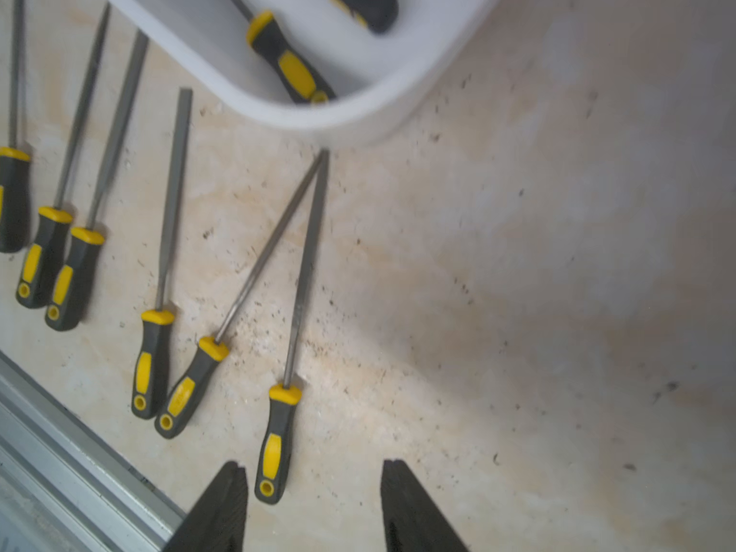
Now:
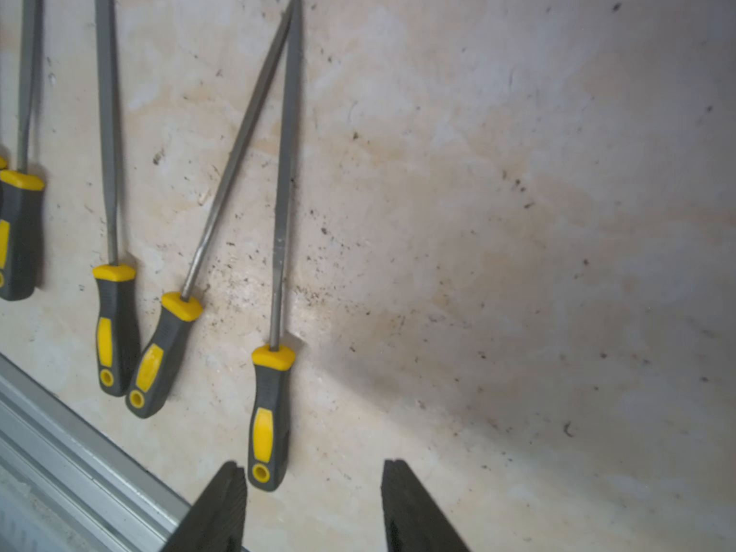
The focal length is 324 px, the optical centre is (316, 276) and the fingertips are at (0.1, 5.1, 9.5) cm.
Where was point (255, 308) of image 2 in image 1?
[272, 354]
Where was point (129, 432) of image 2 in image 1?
[145, 451]
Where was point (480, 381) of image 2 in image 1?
[437, 420]
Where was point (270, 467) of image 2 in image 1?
[275, 483]
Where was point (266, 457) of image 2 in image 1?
[272, 474]
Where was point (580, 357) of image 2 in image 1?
[503, 407]
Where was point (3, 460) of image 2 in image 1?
[9, 476]
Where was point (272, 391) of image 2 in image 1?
[282, 420]
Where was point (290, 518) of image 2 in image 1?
[283, 531]
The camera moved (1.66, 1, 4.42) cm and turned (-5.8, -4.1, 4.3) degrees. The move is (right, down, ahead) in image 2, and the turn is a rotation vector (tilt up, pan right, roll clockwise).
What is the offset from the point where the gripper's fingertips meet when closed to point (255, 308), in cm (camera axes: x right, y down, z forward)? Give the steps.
Same point in image 1: (272, 354)
Lens distortion: small
Corrected for the turn = (272, 354) rotated by (5.8, 4.1, -4.3) degrees = (301, 322)
Disparity in x = 301 - 255 = 46 px
Pixels from centre = 301 - 316 = -15 px
Depth = (focal length * move right - pixels from centre * move ahead) / disparity = (324 * 1.66 - (-15) * 4.42) / 46 = (537.84 - (-66.3)) / 46 = 604.14 / 46 = 13.1 cm
Right of the camera = (x - centre x) * depth / focal length = (255 - 316) * 13.1 / 324 = -2.5 cm
Down from the camera = (y - centre y) * depth / focal length = (308 - 276) * 13.1 / 324 = 1.3 cm
From the fingertips = (right, down, depth) - fingertips = (-2.5, 1.3, 13.1) - (0.1, 5.1, 9.5) = (-2.6, -3.8, 3.6) cm
Between the fingers? no
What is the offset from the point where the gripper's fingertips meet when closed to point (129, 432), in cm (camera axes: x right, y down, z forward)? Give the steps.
Same point in image 1: (145, 451)
Lens distortion: small
Corrected for the turn = (145, 451) rotated by (5.8, 4.1, -4.3) degrees = (192, 416)
Disparity in x = 192 - 129 = 63 px
Pixels from centre = 192 - 316 = -124 px
Depth = (focal length * move right - pixels from centre * move ahead) / disparity = (324 * 1.66 - (-124) * 4.42) / 63 = (537.84 - (-548.08)) / 63 = 1085.92 / 63 = 17.2 cm
Right of the camera ~ -9.9 cm
Down from the camera ~ 7.7 cm
From the fingertips = (right, down, depth) - fingertips = (-9.9, 7.7, 17.2) - (0.1, 5.1, 9.5) = (-10.0, 2.6, 7.7) cm
Between the fingers? no
